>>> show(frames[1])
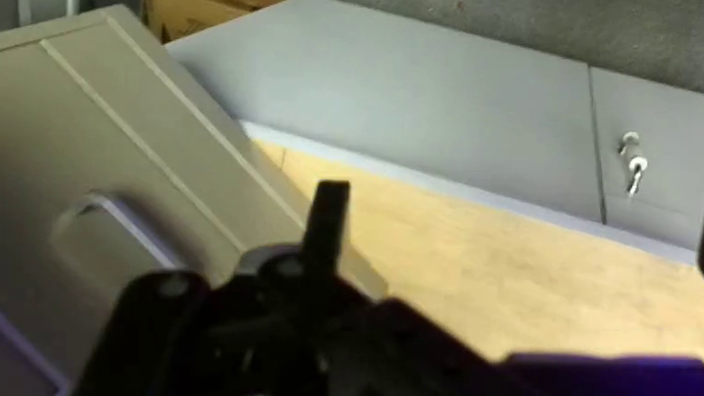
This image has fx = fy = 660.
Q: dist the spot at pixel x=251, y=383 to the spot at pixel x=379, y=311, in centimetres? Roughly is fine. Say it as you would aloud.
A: three centimetres
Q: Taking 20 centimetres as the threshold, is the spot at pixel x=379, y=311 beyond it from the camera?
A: no
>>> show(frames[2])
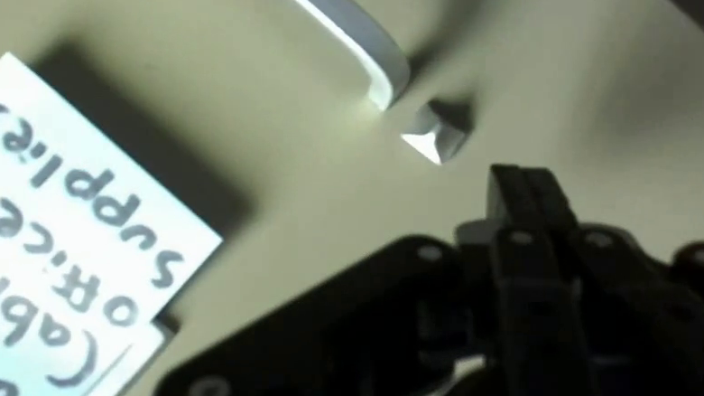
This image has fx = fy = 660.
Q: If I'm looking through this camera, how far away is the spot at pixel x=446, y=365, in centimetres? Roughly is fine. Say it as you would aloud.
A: thirteen centimetres
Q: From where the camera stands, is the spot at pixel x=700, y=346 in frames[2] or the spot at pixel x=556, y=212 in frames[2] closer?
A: the spot at pixel x=700, y=346 in frames[2]
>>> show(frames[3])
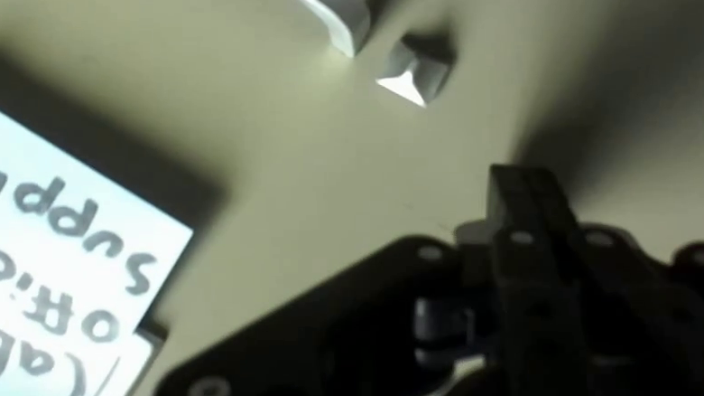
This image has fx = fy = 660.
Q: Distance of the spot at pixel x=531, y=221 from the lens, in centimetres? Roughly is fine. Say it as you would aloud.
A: fourteen centimetres
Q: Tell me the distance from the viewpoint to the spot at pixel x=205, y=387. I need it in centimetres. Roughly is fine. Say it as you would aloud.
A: nine centimetres
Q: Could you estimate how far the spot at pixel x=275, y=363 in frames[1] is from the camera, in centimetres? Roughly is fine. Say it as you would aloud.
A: twelve centimetres
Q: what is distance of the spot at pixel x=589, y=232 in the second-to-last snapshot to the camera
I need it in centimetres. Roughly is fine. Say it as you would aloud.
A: thirteen centimetres
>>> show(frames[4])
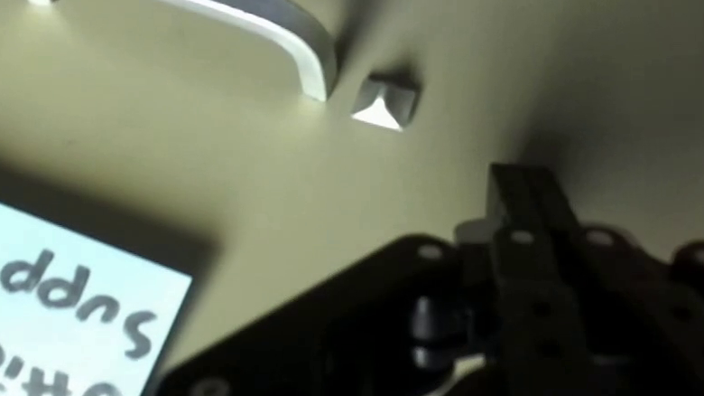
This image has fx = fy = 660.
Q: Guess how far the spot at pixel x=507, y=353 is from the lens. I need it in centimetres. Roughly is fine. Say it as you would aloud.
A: nine centimetres
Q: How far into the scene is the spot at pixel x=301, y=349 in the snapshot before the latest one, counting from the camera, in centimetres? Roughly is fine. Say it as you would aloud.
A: ten centimetres
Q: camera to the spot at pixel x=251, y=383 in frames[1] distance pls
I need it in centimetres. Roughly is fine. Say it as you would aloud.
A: twelve centimetres
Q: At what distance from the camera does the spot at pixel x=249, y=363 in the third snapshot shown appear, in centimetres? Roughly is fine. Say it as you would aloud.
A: ten centimetres
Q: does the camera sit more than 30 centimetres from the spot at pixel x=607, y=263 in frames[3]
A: no
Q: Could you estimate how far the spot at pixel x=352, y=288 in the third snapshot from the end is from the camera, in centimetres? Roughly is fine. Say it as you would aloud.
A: twelve centimetres
